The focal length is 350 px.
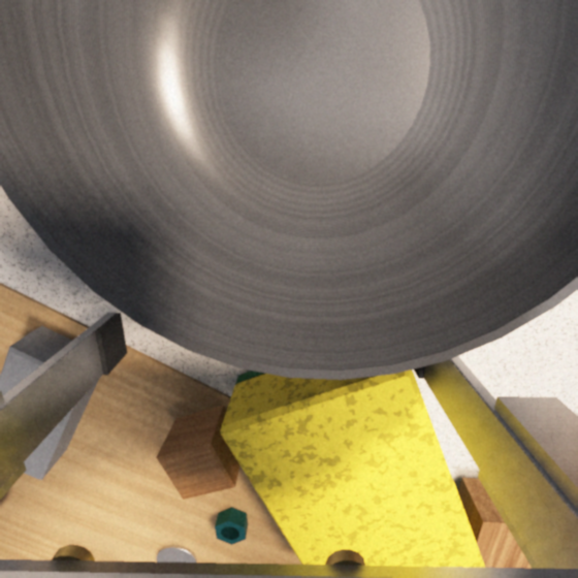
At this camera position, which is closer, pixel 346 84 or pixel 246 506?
pixel 346 84

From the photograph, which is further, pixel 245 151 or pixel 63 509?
pixel 63 509

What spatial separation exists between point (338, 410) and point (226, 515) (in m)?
0.12

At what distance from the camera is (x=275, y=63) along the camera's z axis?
0.12 metres

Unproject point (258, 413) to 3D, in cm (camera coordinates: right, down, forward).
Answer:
(-1.1, 4.5, 12.8)

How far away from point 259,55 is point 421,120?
5.8cm

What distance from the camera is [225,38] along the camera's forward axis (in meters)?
0.11

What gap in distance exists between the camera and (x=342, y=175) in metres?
0.13

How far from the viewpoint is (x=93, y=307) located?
0.15 m

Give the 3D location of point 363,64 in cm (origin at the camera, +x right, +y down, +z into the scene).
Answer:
(2.4, -7.3, 11.4)

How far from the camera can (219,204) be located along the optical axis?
12.5 centimetres

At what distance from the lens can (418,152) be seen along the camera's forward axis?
0.12 m

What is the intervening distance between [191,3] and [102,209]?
2.76 inches

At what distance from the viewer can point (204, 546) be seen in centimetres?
20.6

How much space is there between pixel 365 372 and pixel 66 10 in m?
0.13

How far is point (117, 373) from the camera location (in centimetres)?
16.5

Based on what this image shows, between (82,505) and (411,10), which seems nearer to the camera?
(411,10)
